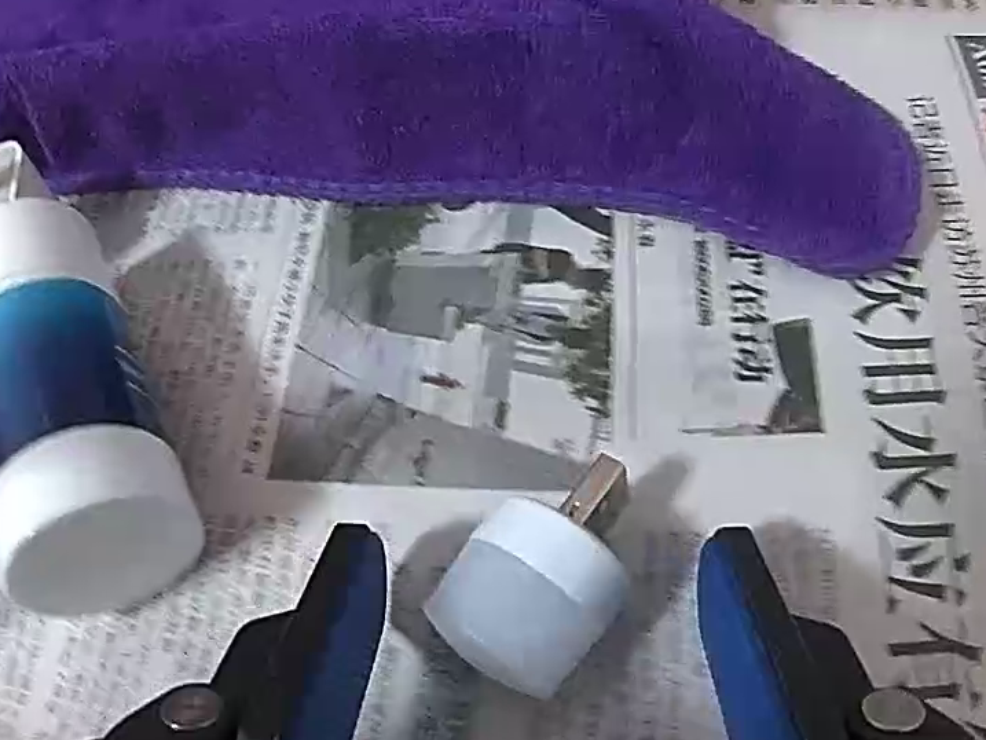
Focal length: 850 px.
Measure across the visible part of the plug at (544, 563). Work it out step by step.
Actual size: about 2.3 cm
Edge pixels: (486, 517), (615, 618)
Apparent size = sqrt((615 - 486)^2 + (618 - 517)^2) = 164 px
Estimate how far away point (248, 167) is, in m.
0.172
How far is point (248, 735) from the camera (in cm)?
7.2
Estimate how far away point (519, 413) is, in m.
0.145
